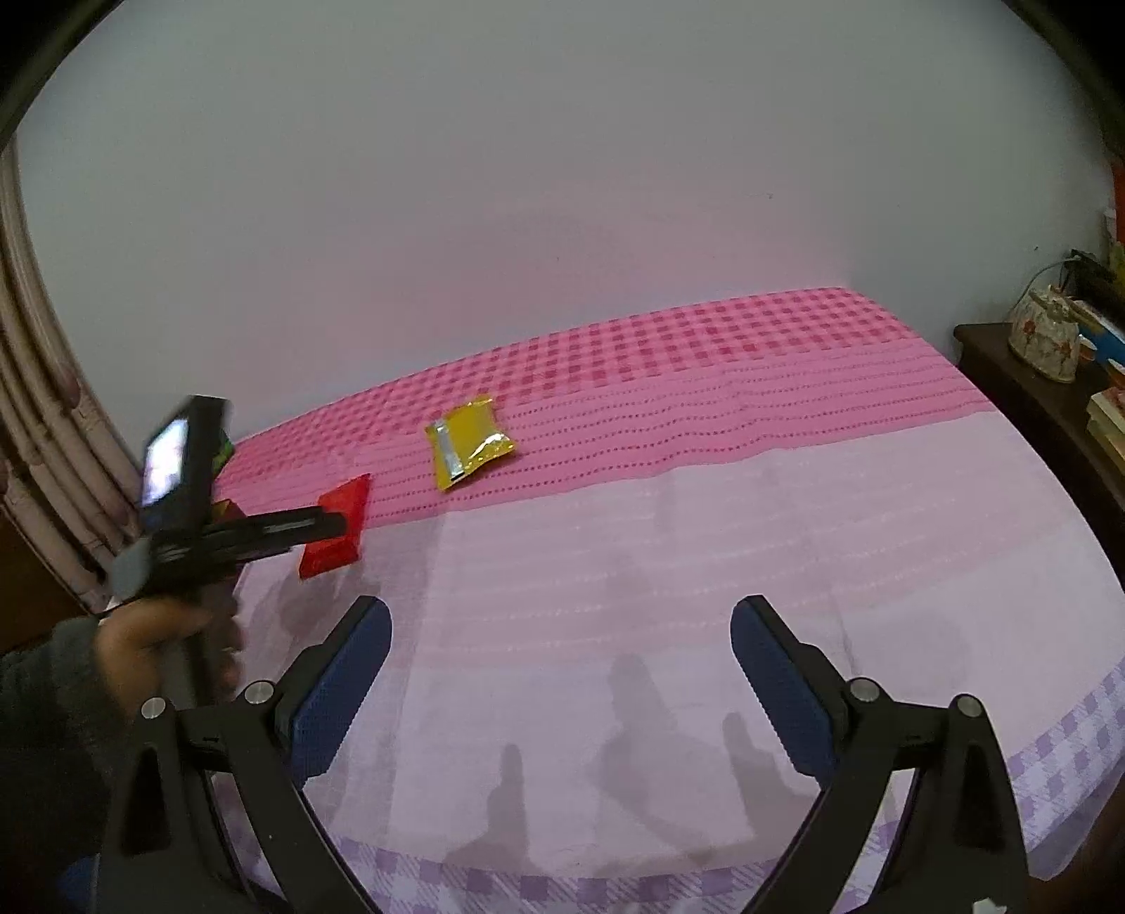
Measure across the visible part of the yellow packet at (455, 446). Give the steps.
Real span ~ 6.6 cm
Edge pixels: (432, 460), (497, 423)
Apparent span = sqrt((497 - 432)**2 + (460 - 423)**2) = 75 px
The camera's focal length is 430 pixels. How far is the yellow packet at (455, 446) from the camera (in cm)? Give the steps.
Distance = focal length * real span / apparent span = 430 * 6.6 / 75 = 37.8 cm
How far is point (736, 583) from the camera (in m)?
0.213
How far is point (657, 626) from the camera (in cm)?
21.0
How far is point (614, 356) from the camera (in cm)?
43.6
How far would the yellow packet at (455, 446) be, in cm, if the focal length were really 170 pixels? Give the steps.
Distance = focal length * real span / apparent span = 170 * 6.6 / 75 = 15.0 cm
